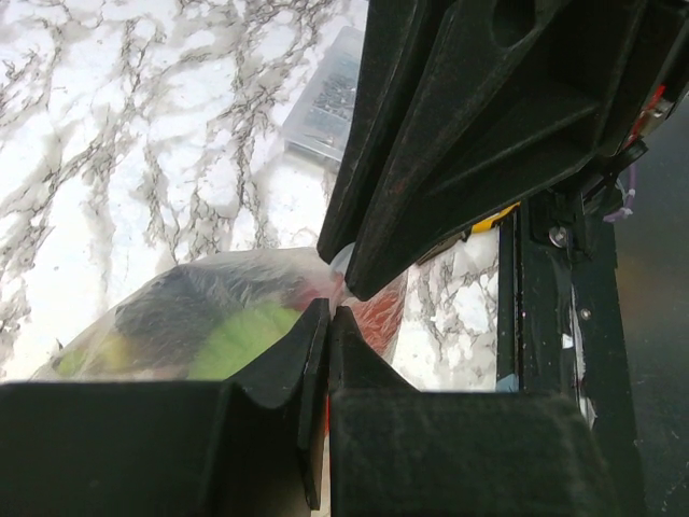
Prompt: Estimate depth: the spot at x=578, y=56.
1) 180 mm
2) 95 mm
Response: 2

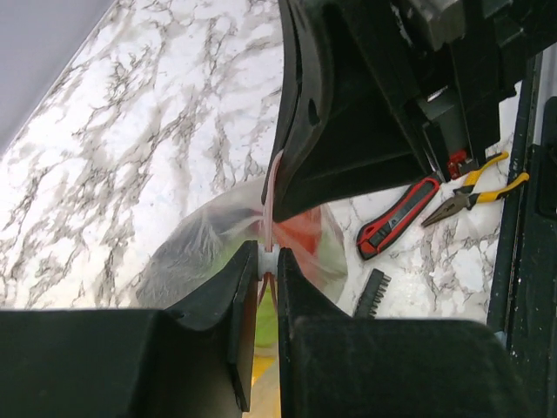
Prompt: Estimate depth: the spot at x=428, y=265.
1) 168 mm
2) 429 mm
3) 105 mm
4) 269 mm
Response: 2

